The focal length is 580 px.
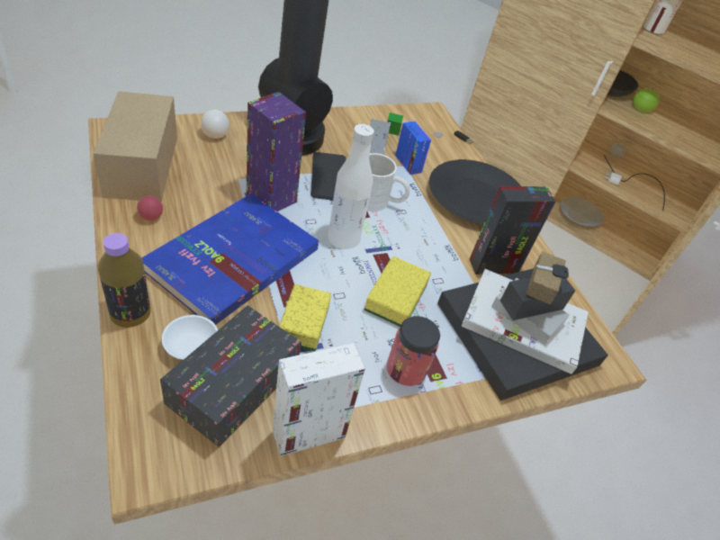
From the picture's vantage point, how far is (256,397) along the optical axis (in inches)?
30.50

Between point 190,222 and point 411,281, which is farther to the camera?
point 190,222

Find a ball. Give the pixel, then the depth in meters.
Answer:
(149, 208), 0.985 meters

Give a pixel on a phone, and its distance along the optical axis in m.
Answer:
(325, 175), 1.164 m

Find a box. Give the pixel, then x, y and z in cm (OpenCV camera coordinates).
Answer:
(544, 279), at (26.8, 1.4, 84.2)

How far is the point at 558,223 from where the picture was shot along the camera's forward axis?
7.081 ft

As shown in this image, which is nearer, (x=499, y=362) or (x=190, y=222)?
(x=499, y=362)

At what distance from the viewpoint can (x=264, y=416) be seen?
0.796m

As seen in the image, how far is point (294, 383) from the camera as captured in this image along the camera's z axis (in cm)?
64.1

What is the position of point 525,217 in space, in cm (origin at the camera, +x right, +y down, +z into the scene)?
(27.2, -8.7, 95.8)

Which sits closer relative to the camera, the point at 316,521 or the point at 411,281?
the point at 411,281

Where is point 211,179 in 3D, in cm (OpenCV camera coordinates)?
(-28.5, -17.3, 111.4)

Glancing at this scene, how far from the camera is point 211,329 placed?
0.859 m

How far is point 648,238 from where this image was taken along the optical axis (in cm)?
217.1

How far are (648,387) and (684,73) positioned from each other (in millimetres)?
1005

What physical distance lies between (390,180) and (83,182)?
130.6cm

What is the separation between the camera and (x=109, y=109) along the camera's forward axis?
87.90 inches

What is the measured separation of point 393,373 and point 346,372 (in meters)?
0.205

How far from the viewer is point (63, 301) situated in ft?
5.263

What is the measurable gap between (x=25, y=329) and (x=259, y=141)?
3.166ft
